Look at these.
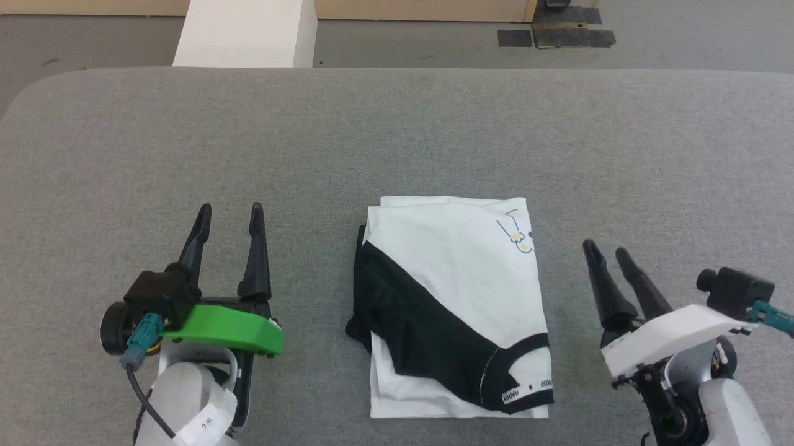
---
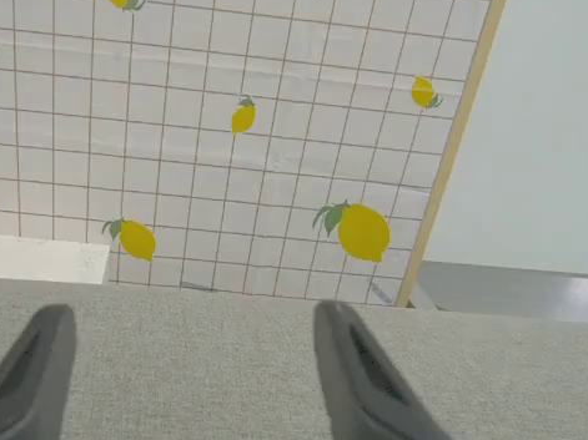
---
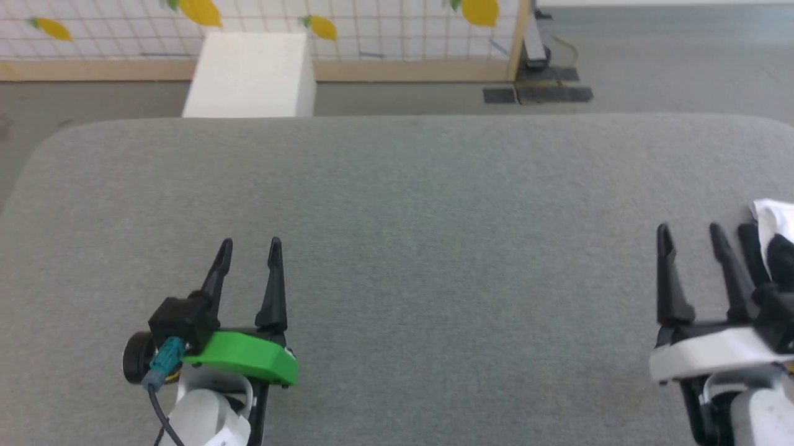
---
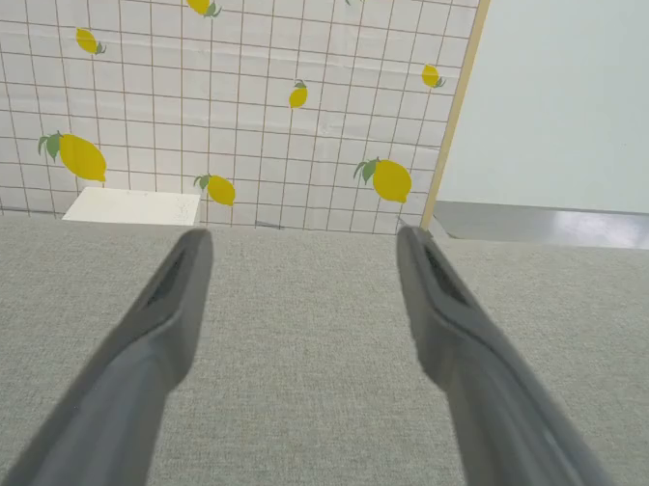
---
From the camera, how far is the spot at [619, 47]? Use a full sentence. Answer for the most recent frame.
Measured from the camera, the spot at [619, 47] is 1054 millimeters away.
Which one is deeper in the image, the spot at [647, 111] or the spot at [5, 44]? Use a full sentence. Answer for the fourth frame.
Of the spot at [5, 44] and the spot at [647, 111], the one with the larger depth is the spot at [647, 111].
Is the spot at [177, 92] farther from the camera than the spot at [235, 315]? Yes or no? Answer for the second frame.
Yes
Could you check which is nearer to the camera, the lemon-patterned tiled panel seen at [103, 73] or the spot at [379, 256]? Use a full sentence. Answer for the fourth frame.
When the lemon-patterned tiled panel seen at [103, 73] and the spot at [379, 256] are compared by distance to the camera, the closer is the spot at [379, 256].
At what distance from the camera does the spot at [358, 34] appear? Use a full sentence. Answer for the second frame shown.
The camera's distance to the spot at [358, 34] comes out to 844 millimeters.
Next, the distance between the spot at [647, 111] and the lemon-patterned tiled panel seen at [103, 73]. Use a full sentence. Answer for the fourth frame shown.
The lemon-patterned tiled panel seen at [103, 73] lies at a distance from the spot at [647, 111] of about 1206 millimeters.
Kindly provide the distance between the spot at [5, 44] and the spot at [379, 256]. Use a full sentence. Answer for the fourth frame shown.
Between the spot at [5, 44] and the spot at [379, 256], the distance is 741 millimeters.
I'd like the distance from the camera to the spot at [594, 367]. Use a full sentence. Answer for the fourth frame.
From where the picture was taken, the spot at [594, 367] is about 321 millimeters away.
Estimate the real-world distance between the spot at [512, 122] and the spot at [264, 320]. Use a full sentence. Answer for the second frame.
A straight line from the spot at [512, 122] to the spot at [264, 320] would be 857 millimeters long.
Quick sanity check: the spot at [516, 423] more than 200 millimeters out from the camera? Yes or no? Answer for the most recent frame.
No
